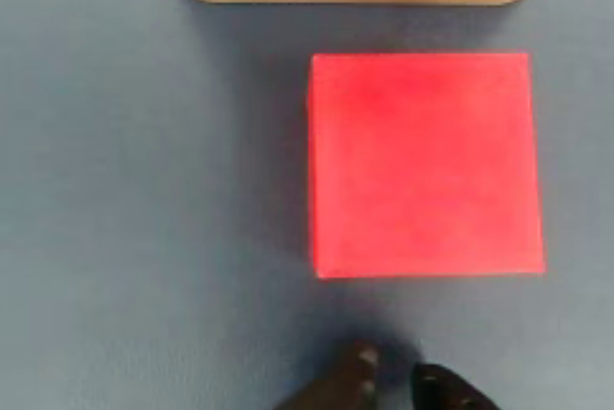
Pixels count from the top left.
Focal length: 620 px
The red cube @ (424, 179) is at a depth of 4 inches.
